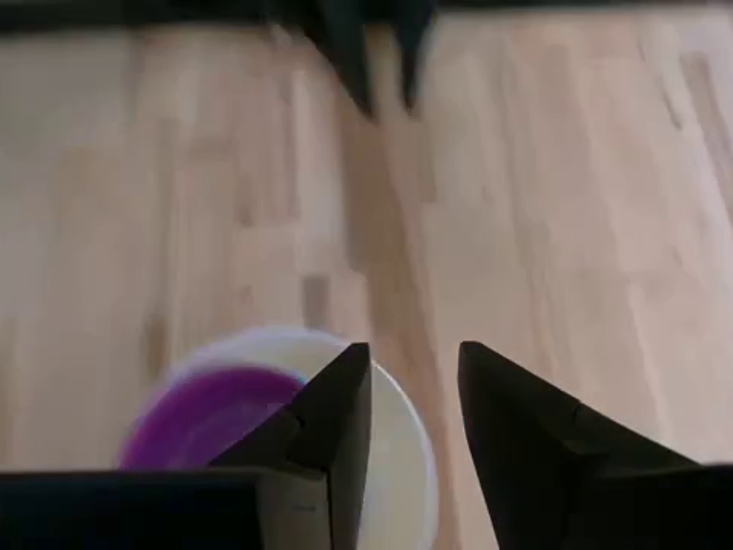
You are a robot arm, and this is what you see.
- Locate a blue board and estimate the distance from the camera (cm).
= blue board not visible
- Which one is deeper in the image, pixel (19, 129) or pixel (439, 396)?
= pixel (19, 129)
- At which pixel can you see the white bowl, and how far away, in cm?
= (402, 457), 25 centimetres
